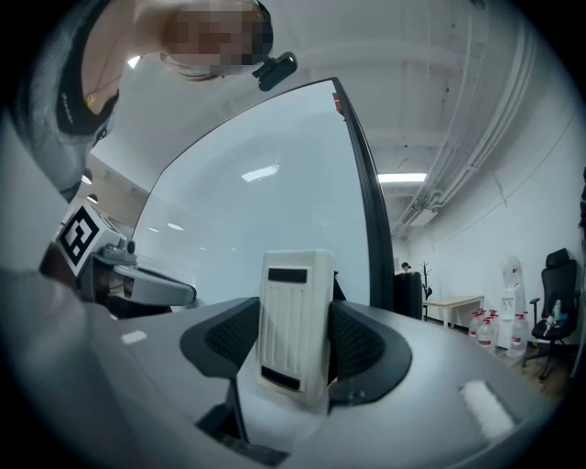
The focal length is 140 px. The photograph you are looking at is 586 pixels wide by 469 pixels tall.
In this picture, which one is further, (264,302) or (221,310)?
(264,302)

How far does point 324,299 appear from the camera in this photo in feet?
0.284

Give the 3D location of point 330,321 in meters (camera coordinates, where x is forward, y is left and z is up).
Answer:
(0.088, -0.026, -0.065)

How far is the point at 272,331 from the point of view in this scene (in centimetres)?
8.7

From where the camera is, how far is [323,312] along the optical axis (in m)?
0.084

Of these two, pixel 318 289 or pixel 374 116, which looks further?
pixel 374 116

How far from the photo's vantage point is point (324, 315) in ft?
0.275

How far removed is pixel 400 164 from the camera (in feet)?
6.555

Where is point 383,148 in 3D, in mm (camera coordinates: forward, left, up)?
(1891, -1492, 1405)

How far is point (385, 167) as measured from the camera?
2152mm

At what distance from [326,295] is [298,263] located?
29 mm

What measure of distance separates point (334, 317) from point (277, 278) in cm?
4.9

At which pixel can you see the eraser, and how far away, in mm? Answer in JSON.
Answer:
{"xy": [293, 321], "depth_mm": 85}

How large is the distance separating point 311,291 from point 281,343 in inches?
1.72

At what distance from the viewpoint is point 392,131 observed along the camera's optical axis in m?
1.611

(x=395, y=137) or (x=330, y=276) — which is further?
(x=395, y=137)

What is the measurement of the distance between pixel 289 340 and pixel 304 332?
0.012 meters

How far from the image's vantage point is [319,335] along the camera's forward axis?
0.258ft
